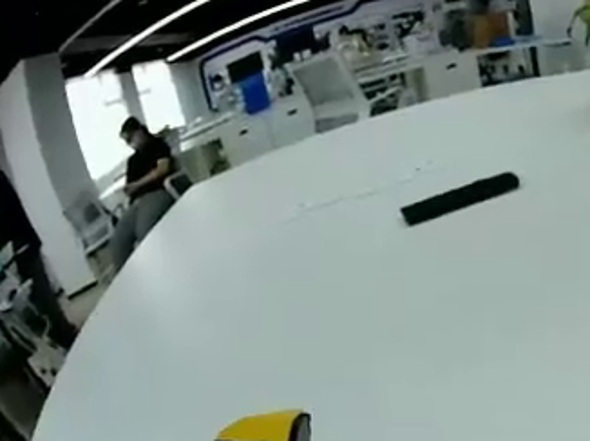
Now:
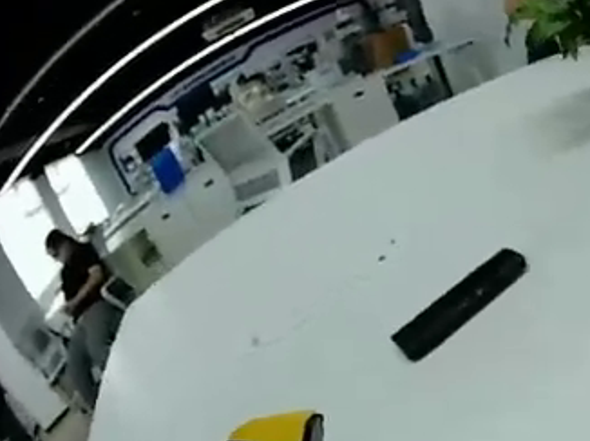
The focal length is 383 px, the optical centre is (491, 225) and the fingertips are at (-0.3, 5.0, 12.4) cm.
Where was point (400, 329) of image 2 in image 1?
[409, 205]
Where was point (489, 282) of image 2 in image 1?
[487, 188]
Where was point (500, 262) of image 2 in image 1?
[501, 179]
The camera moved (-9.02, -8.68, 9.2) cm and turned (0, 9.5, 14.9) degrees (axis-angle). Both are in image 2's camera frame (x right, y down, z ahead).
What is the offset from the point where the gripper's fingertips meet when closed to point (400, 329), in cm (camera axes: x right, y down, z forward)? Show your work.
Match in image 1: (409, 205)
Lens distortion: small
Corrected for the turn = (409, 205) rotated by (0, -9.5, -14.9) degrees = (338, 235)
Disparity in y = 235 - 329 = -94 px
Pixels from centre = 235 - 225 = 10 px
Depth = (focal length * move down - pixels from centre * move ahead) / disparity = (383 * (-8.68) - 10 * 9.2) / (-94) = (-3324.44 - 92) / (-94) = -3416.44 / (-94) = 36.3 cm
Right of the camera ~ -9.0 cm
Down from the camera ~ 10.3 cm
From the fingertips = (right, down, depth) - fingertips = (-9.0, 10.3, 36.3) - (-0.3, 5.0, 12.4) = (-8.7, 5.3, 23.9) cm
Would closing now pinch that exact spot? no
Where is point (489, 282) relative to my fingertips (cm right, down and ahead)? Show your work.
Match in image 1: (487, 188)
Lens distortion: small
Corrected for the turn = (487, 188) rotated by (0, -9.5, -14.9) degrees = (414, 198)
Disparity in y = 198 - 282 = -84 px
Pixels from centre = 198 - 225 = -27 px
Depth = (focal length * move down - pixels from centre * move ahead) / disparity = (383 * (-8.68) - (-27) * 9.2) / (-84) = (-3324.44 - (-248.4)) / (-84) = -3076.04 / (-84) = 36.6 cm
Right of the camera = (x - centre x) * depth / focal length = (489 - 491) * 36.6 / 383 = -0.2 cm
Down from the camera = (y - centre y) * depth / focal length = (282 - 225) * 36.6 / 383 = 5.4 cm
From the fingertips = (right, down, depth) - fingertips = (-0.2, 5.4, 36.6) - (-0.3, 5.0, 12.4) = (0.1, 0.4, 24.2) cm
Would closing now pinch that exact spot? no
